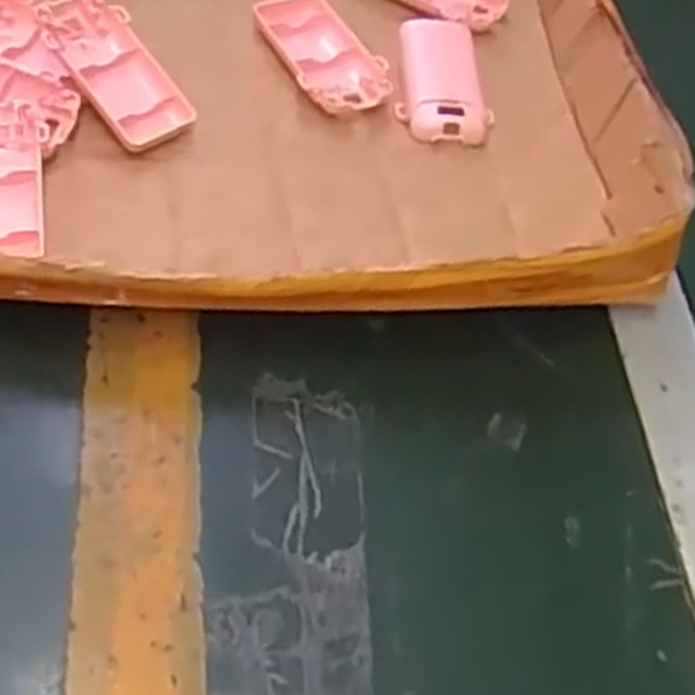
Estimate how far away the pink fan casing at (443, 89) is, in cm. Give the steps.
Opposite edges: (438, 19), (438, 141)
True size ≈ 6.8 cm
Size in the image = 141 − 19 = 122 px
Focal length ≈ 1030 px
Depth = focal length × true size / size in the image = 1030 × 6.8 / 122 = 57.4 cm
